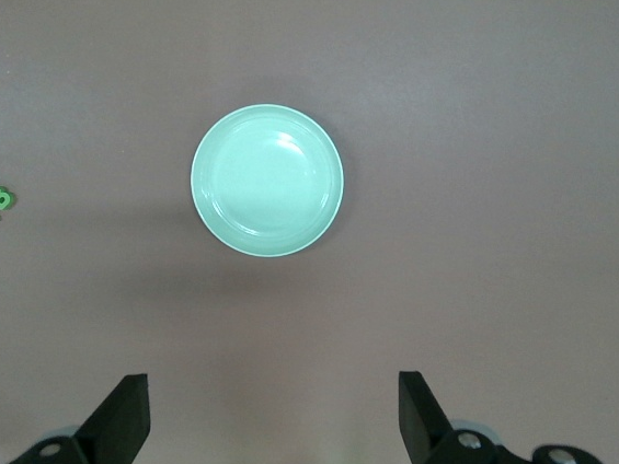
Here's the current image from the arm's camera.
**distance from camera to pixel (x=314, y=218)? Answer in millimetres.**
The z-distance from the camera to pixel (x=314, y=218) is 571 mm.

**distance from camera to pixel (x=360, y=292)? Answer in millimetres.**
The z-distance from the camera to pixel (x=360, y=292) is 602 mm.

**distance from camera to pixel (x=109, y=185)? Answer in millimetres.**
The z-distance from the camera to pixel (x=109, y=185) is 572 mm.

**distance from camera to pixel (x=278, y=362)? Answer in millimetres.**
The z-distance from the camera to pixel (x=278, y=362) is 623 mm.

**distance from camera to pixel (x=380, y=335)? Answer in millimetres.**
The z-distance from the camera to pixel (x=380, y=335) is 615 mm.

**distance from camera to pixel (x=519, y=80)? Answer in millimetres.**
The z-distance from the camera to pixel (x=519, y=80) is 544 mm.

